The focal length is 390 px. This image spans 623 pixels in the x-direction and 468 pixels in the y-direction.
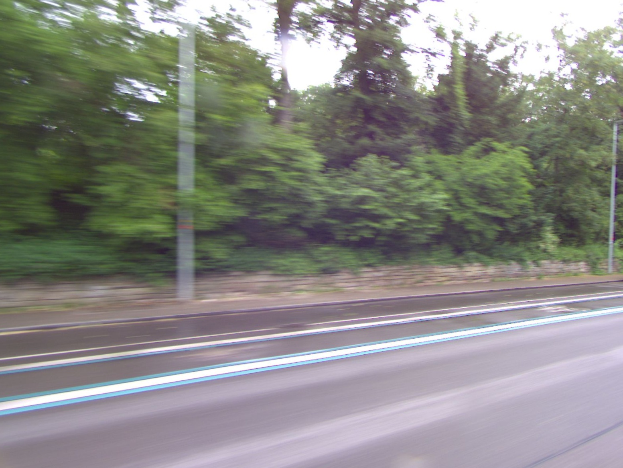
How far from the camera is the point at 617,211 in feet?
80.4

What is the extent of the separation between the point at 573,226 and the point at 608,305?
592 inches

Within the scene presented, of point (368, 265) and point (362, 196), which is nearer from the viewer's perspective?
point (362, 196)

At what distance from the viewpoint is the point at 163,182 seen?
10472 mm

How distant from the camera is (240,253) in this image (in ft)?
38.7

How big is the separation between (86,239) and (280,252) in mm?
5784

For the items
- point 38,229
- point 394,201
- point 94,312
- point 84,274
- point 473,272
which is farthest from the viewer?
point 473,272

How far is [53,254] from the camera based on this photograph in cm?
980

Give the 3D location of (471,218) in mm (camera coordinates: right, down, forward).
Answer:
(6601, -612, 15963)

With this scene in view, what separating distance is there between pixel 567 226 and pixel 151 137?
2232 centimetres

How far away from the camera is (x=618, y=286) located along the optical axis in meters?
14.7

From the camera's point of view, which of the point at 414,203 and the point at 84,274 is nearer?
the point at 84,274

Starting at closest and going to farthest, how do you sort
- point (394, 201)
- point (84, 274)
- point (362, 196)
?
point (84, 274) → point (362, 196) → point (394, 201)

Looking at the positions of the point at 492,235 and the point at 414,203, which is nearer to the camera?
the point at 414,203

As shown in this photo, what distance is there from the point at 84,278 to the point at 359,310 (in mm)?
8383

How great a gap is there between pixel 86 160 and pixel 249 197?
5368 millimetres

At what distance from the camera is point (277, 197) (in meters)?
11.9

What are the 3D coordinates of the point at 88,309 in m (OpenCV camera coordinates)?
(-5.17, 1.68, 9.40)

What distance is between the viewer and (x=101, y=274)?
1017cm

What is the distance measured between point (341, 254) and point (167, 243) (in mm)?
5740

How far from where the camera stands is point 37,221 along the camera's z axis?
10444 mm

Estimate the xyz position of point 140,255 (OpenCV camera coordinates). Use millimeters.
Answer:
(-4430, 538, 10449)

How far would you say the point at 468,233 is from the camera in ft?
54.5
